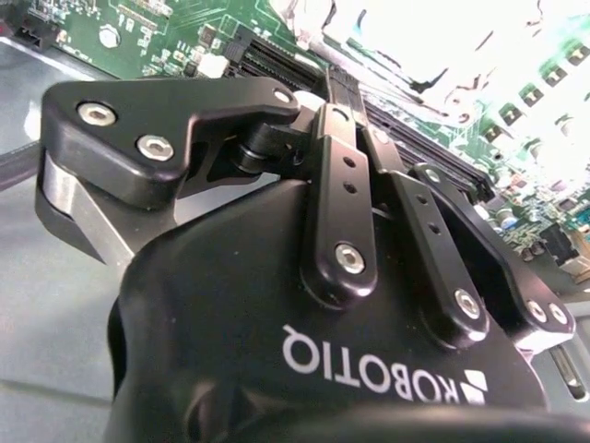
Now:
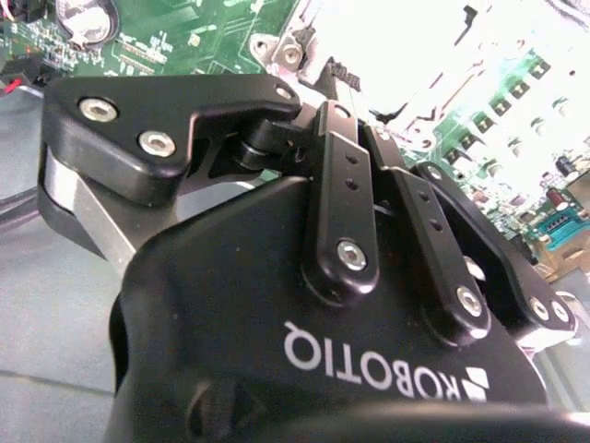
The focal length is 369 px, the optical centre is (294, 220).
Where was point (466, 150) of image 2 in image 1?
[508, 127]
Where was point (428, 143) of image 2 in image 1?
[466, 117]
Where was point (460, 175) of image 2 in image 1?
[497, 156]
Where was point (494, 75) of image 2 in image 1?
[551, 36]
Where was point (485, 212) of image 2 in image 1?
[520, 199]
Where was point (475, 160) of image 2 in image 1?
[517, 138]
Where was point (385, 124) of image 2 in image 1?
[420, 93]
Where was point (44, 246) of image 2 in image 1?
[25, 223]
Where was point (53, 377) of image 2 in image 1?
[29, 381]
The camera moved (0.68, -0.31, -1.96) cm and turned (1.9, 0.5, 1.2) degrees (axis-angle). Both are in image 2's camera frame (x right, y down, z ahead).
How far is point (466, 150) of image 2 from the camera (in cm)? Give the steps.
Same point in image 1: (508, 127)
Lens distortion: small
Without the rotation = (508, 127) rotated by (-1.9, -0.5, -1.2) degrees = (500, 136)
Disparity in x = 500 - 466 = 34 px
Pixels from centre = 500 - 294 = 206 px
Depth = (focal length * move right - pixels from centre * move ahead) / disparity = (369 * 0.68 - 206 * (-1.96)) / 34 = (250.92 - (-403.76)) / 34 = 654.68 / 34 = 19.3 cm
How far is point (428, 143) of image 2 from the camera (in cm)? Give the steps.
Same point in image 1: (466, 117)
Lens distortion: small
Without the rotation = (466, 117) rotated by (-1.9, -0.5, -1.2) degrees = (459, 127)
Disparity in x = 459 - 428 = 31 px
Pixels from centre = 459 - 294 = 165 px
Depth = (focal length * move right - pixels from centre * move ahead) / disparity = (369 * 0.68 - 165 * (-1.96)) / 31 = (250.92 - (-323.4)) / 31 = 574.32 / 31 = 18.5 cm
